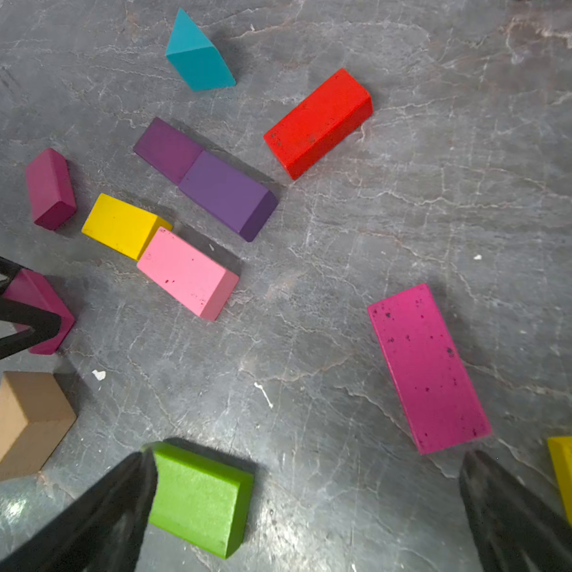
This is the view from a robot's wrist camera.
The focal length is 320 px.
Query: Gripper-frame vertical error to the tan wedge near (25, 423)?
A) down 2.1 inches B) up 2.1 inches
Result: A
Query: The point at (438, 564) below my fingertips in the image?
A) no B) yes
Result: B
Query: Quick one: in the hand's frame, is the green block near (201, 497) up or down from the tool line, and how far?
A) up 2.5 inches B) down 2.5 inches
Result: B
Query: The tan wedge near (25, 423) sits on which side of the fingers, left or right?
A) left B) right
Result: A
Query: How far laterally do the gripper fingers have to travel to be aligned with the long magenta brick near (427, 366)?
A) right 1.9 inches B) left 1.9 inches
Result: A
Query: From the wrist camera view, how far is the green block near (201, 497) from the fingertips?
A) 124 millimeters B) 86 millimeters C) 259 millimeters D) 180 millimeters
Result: B
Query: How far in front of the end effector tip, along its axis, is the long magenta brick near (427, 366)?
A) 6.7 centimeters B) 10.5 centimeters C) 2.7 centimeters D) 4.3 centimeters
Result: D
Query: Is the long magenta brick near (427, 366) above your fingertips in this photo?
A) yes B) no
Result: A
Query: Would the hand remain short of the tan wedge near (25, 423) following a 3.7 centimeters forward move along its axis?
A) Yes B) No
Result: A
